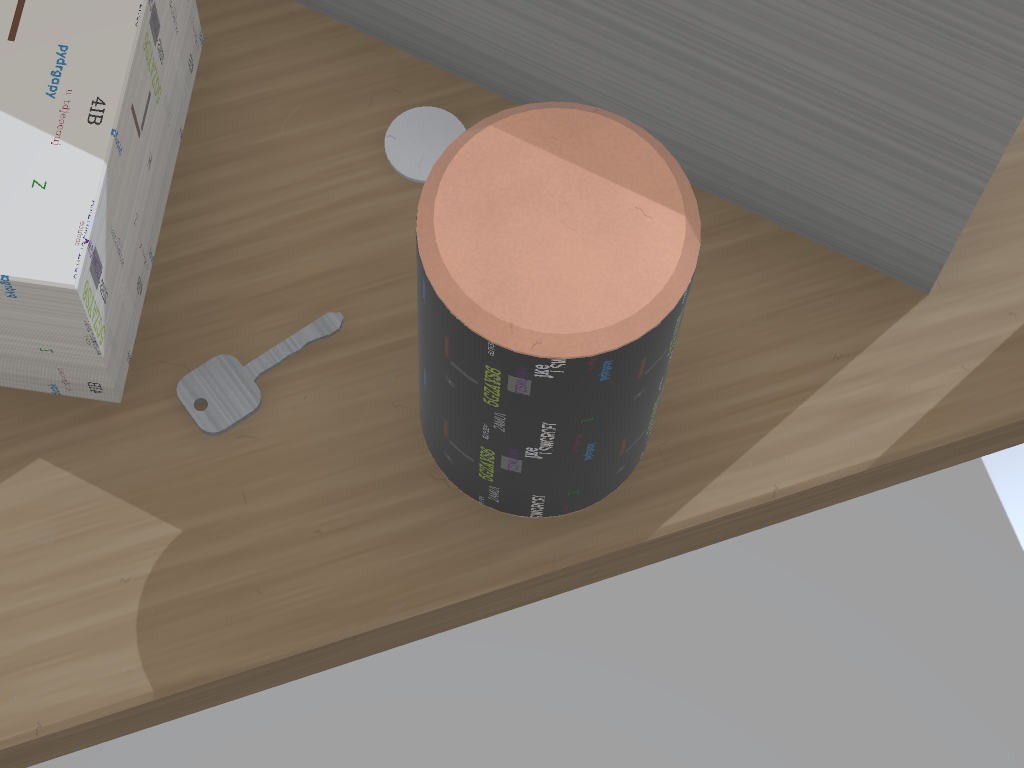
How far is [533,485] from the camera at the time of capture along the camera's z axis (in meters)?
0.542

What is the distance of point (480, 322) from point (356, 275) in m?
0.142

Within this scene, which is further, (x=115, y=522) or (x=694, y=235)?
(x=115, y=522)

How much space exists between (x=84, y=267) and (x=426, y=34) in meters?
0.148

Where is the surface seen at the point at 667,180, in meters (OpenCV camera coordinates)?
(0.036, -0.047, 0.475)

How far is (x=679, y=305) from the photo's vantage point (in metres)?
0.473

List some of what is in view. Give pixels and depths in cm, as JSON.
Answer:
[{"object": "can", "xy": [549, 303], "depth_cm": 46.2}, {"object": "coin", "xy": [420, 140], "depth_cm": 61.3}]

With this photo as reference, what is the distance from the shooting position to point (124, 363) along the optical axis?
0.577 metres

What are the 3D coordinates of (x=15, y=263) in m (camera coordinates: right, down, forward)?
(-0.123, -0.030, 0.509)

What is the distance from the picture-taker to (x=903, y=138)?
538 millimetres

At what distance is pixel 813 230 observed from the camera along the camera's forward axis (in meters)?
0.601

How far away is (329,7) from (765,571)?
0.753 meters

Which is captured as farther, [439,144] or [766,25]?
[439,144]

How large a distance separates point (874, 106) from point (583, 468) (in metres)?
0.121

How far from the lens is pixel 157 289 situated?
0.593m

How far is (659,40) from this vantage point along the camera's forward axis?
55.3 centimetres

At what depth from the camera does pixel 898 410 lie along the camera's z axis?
0.587 m

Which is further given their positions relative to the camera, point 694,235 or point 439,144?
point 439,144
